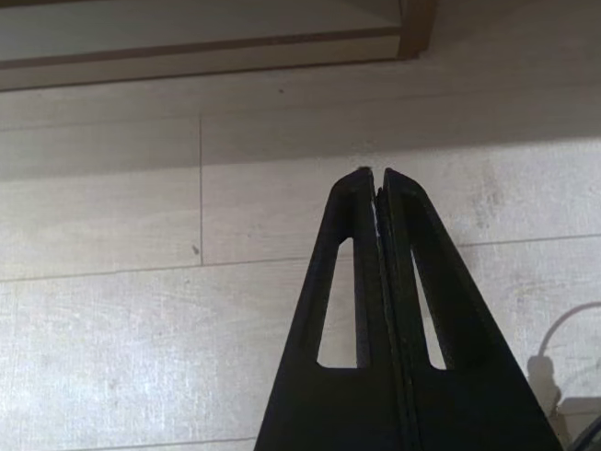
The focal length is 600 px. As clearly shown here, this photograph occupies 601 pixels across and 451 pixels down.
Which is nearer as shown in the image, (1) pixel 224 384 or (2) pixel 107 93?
(1) pixel 224 384

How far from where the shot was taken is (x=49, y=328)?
70.6cm

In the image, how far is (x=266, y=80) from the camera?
2.510 feet

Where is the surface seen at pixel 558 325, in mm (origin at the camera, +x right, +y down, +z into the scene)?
(291, 112, 665)

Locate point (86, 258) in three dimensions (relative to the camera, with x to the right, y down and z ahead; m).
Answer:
(-0.253, 0.038, 0.724)

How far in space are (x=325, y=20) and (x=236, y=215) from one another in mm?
252

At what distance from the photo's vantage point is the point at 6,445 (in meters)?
0.677

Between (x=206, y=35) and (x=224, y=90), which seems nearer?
(x=206, y=35)

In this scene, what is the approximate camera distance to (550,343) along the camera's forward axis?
26.00 inches

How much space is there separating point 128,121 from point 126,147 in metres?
0.036

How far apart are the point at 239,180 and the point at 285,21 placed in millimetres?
196

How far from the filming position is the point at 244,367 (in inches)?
26.72

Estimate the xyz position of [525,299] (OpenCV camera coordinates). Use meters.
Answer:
(0.258, 0.084, 0.674)

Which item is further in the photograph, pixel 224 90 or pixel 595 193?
pixel 224 90

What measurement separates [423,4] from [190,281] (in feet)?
1.344

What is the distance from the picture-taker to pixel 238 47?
711 millimetres

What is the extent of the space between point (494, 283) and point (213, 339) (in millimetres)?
326

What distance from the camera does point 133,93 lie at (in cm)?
77.3

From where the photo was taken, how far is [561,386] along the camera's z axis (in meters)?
0.649

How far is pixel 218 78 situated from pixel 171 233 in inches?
8.22

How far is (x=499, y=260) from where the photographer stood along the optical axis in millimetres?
688
